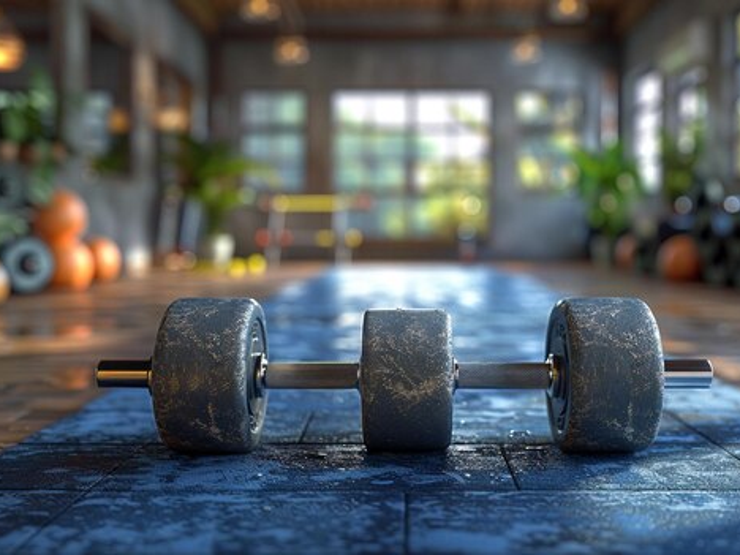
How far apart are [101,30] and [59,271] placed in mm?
2691

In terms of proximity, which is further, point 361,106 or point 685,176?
point 361,106

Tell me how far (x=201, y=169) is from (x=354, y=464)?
8.55 metres

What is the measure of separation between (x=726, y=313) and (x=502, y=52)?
25.8 ft

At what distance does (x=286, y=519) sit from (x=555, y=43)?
37.8 feet

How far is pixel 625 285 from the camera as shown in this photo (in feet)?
23.4

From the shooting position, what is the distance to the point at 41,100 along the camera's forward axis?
6.96 meters

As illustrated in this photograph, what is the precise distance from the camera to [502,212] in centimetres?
1231

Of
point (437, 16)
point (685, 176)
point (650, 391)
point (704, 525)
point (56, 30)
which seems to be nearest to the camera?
point (704, 525)

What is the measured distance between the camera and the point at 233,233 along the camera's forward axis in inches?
494

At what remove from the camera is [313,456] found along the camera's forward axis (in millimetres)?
1774

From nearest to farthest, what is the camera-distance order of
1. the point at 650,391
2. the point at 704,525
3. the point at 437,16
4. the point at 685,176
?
the point at 704,525, the point at 650,391, the point at 685,176, the point at 437,16

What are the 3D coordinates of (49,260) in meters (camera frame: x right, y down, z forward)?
(-1.96, -0.11, 6.25)

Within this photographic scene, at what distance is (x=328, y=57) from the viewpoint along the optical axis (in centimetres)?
1223

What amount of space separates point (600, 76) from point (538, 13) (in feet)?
3.54

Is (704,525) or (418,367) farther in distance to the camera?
(418,367)

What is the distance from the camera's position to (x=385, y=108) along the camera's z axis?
12.3 m

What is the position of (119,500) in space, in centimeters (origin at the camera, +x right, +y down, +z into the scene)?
(-36, 32, 147)

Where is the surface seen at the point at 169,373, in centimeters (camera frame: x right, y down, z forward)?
(-33, 16, 168)

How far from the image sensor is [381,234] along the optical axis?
1236cm

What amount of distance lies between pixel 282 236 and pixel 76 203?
192 inches

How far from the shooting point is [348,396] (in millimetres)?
2481

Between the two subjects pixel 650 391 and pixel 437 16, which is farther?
pixel 437 16
